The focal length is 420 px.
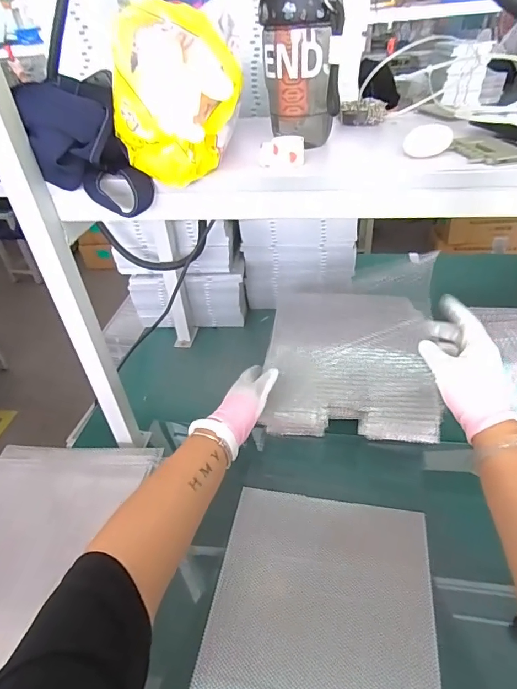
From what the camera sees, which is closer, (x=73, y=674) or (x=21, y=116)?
(x=73, y=674)

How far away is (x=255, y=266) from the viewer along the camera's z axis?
990mm

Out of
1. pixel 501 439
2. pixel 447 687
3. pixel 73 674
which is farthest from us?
pixel 447 687

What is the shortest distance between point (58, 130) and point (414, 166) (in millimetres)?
365

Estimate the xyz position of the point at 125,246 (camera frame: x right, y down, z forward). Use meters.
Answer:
(-0.276, -0.203, 0.873)

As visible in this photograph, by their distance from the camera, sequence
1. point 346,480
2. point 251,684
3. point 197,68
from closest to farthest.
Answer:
1. point 197,68
2. point 251,684
3. point 346,480

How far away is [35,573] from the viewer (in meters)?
0.559

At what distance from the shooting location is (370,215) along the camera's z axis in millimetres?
453

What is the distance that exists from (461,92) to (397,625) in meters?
2.630

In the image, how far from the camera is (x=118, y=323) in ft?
5.057

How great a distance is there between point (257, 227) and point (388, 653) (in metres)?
0.771

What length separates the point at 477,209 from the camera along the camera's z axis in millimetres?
419

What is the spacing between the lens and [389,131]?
569 millimetres

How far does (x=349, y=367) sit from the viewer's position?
2.262 ft

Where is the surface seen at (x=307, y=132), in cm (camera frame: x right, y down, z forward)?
(6.3, -26.9, 53.5)

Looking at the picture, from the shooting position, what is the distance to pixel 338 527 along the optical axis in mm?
615

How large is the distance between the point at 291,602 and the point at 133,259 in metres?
0.646

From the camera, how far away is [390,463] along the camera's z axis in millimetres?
735

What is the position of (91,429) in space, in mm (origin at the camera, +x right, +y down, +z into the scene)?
(-302, 155, 757)

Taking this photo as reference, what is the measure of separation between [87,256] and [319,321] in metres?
2.181

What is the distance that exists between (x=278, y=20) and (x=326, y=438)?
23.69 inches

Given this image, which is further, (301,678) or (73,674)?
(301,678)

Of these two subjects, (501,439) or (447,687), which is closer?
(501,439)
